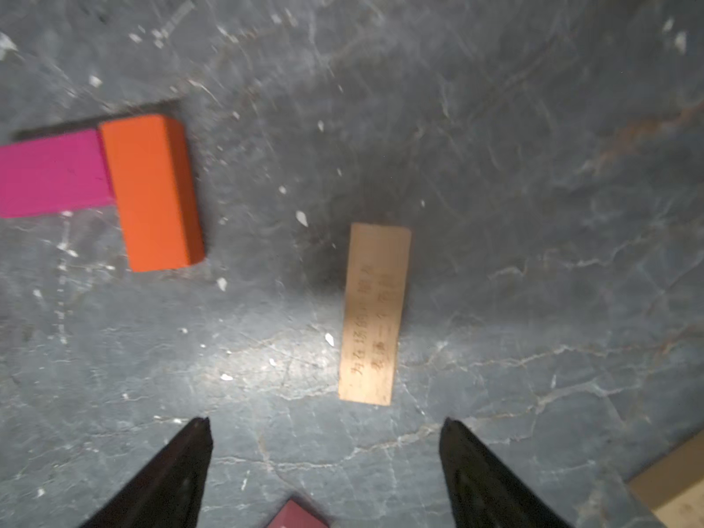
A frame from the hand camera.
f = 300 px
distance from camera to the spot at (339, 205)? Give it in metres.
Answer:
Approx. 0.139m
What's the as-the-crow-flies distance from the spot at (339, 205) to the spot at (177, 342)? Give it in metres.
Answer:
Approx. 0.109m
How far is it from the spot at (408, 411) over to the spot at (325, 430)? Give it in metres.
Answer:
Approx. 0.046m
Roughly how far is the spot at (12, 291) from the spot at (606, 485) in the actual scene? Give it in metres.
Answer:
Approx. 0.329m
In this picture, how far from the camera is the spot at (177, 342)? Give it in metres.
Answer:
Approx. 0.151m
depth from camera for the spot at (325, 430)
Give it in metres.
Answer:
Approx. 0.160m
